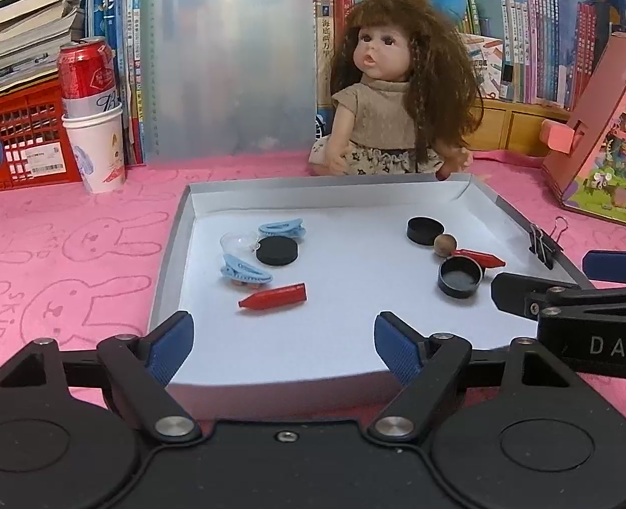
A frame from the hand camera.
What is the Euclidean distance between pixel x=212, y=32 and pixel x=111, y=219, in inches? 10.4
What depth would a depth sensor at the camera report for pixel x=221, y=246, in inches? 12.0
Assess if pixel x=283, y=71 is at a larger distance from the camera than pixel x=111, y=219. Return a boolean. True
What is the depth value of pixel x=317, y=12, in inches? 16.2
